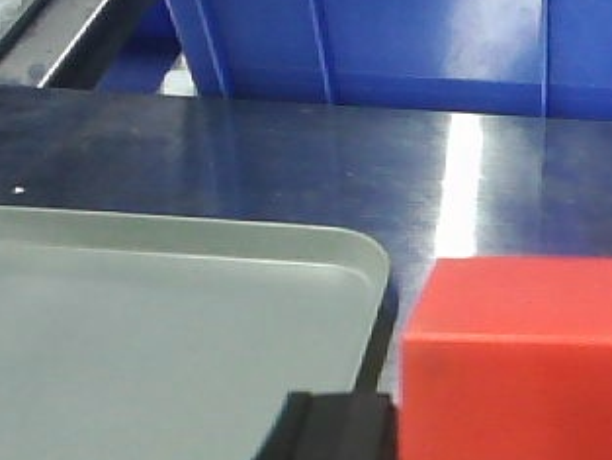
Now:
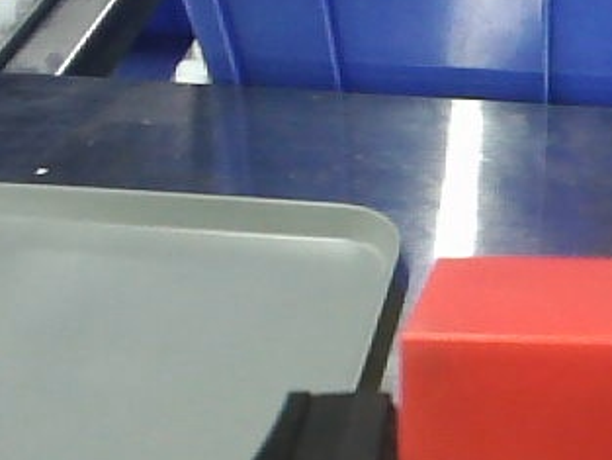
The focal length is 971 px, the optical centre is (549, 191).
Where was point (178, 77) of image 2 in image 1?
[165, 89]
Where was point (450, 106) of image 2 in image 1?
[445, 120]
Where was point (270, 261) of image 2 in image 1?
[255, 286]
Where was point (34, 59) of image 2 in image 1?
[16, 70]
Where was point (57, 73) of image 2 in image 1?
[39, 85]
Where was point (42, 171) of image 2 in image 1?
[19, 189]
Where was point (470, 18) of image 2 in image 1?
[465, 29]
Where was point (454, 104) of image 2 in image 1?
[449, 118]
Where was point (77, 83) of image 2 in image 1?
[60, 95]
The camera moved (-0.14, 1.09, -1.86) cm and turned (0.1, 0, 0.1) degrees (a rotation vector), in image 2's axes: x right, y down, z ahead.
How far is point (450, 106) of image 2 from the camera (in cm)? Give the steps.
Same point in image 1: (445, 120)
Lens distortion: small
Without the rotation = (445, 120) rotated by (-0.1, 0, -0.1) degrees = (445, 122)
Parallax in y = 122 - 106 = 16 px
Pixels from centre = 122 - 191 = -69 px
Depth = (focal length * move down - pixels from centre * move ahead) / parallax = (971 * 1.09 - (-69) * (-1.86)) / 16 = (1058.39 - 128.34) / 16 = 930.05 / 16 = 58.1 cm
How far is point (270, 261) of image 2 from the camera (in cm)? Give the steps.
Same point in image 1: (255, 286)
Lens distortion: small
Without the rotation = (255, 286) rotated by (-0.1, 0, -0.1) degrees = (255, 288)
Parallax in y = 288 - 261 = 27 px
Pixels from centre = 288 - 191 = 97 px
Depth = (focal length * move down - pixels from centre * move ahead) / parallax = (971 * 1.09 - 97 * (-1.86)) / 27 = (1058.39 - (-180.42)) / 27 = 1238.81 / 27 = 45.9 cm
